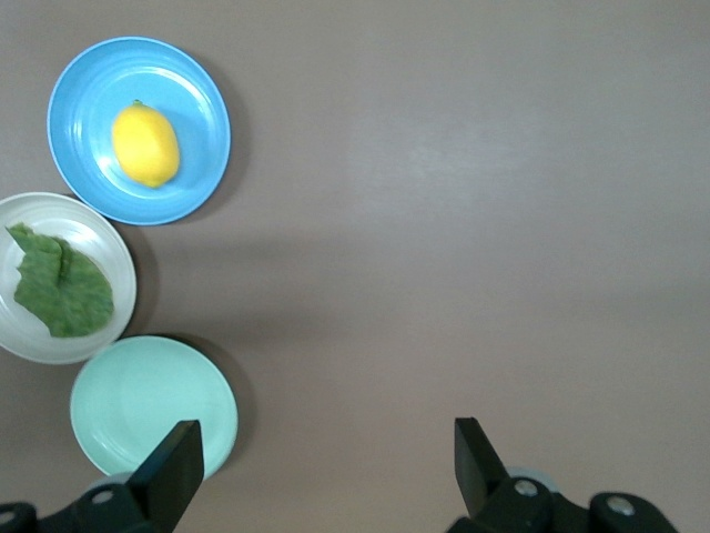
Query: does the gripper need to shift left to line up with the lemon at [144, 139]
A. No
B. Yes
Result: B. Yes
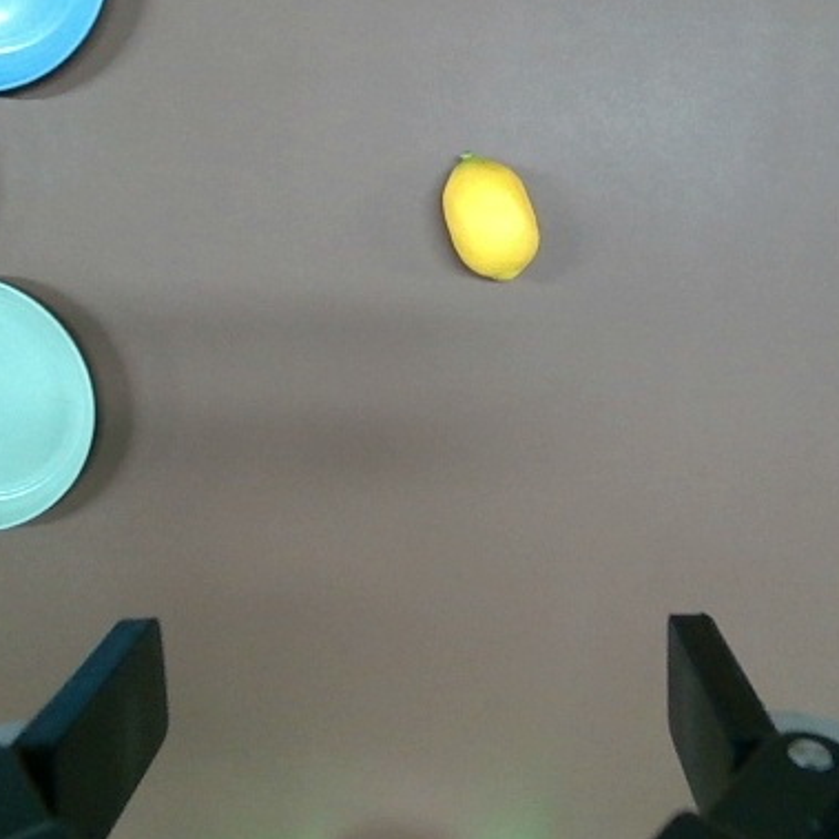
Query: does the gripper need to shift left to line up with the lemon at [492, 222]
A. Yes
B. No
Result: B. No
